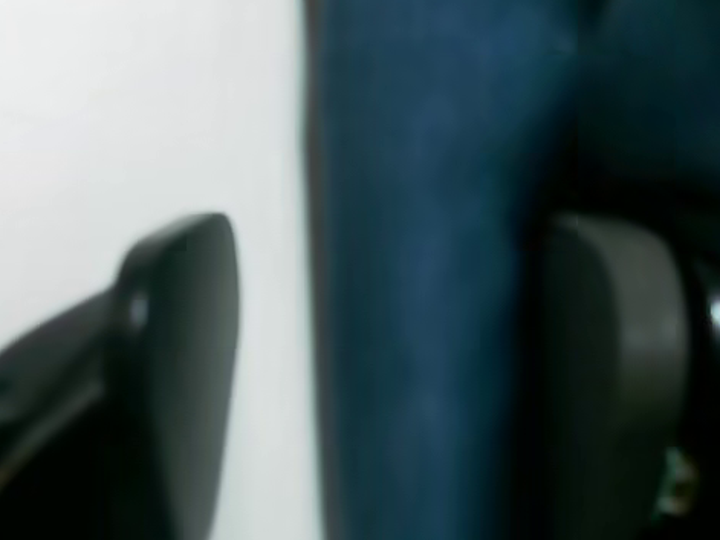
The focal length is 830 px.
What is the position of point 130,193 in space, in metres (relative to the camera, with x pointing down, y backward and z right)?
(-0.010, -0.118, -0.032)

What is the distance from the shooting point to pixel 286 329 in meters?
0.124

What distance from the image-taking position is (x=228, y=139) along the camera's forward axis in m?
0.125

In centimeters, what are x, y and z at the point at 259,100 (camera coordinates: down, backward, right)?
(-2.5, -12.9, -1.5)

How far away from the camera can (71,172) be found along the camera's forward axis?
0.115m

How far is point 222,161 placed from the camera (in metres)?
0.124

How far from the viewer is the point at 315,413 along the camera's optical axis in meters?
0.124

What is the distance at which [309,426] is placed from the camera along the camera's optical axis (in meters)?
0.123

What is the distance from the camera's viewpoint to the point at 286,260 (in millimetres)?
126

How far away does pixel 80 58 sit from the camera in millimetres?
118

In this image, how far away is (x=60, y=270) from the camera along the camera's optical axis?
11.2cm
